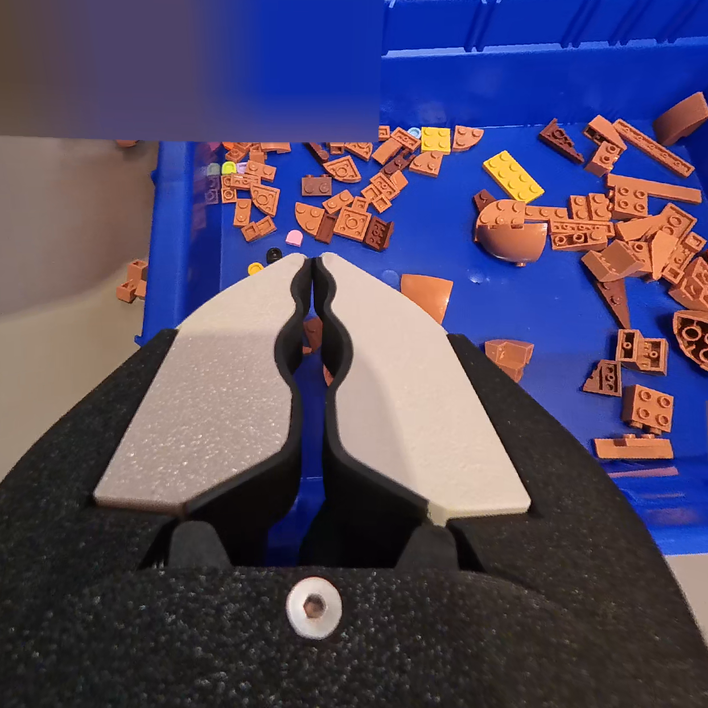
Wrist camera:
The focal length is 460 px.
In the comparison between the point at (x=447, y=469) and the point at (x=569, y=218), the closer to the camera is the point at (x=447, y=469).
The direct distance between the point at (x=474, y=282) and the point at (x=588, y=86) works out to 0.12 m.
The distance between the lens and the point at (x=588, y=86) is 0.23 m.
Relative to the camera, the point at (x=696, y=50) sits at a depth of 0.22 m.
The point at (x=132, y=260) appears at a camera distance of 0.23 m.
